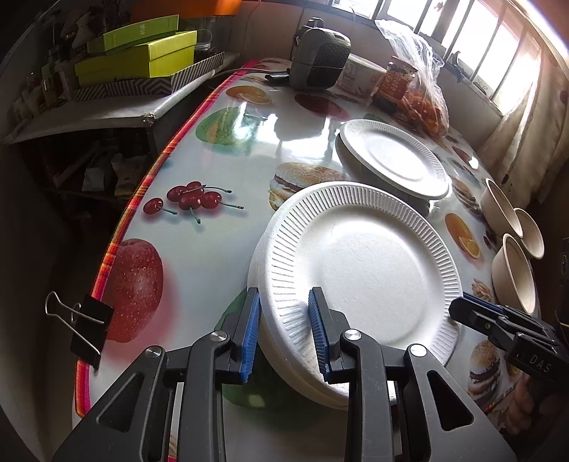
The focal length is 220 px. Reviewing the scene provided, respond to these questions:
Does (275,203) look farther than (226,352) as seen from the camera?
Yes

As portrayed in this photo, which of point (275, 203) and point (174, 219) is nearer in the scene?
point (174, 219)

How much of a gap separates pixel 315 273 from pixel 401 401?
0.317 ft

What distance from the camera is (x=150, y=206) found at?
16.0 cm

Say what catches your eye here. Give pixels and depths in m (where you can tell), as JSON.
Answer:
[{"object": "fruit-print table", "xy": [221, 171], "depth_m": 0.194}, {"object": "binder clip", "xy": [82, 323]}, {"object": "jar", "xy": [397, 84], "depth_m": 0.327}, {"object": "white tub", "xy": [359, 76], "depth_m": 0.361}, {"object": "dark heater", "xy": [318, 59], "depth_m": 0.272}]

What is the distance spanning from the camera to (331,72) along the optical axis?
31.3cm

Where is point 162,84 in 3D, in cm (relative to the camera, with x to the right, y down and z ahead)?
(-20.2, -25.9, 25.6)

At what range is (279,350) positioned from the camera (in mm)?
105

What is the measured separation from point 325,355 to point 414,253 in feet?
0.47

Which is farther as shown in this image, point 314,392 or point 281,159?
point 281,159

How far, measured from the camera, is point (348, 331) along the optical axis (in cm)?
8.0

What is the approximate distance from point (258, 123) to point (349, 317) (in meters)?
0.24

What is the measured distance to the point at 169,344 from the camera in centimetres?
11.5

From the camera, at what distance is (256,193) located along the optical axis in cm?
18.8

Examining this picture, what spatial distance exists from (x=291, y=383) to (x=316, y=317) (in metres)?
0.05

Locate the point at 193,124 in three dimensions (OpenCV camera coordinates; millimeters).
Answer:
(-110, -140, 227)

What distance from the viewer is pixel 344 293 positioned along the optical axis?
0.459 feet

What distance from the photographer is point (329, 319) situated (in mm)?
90
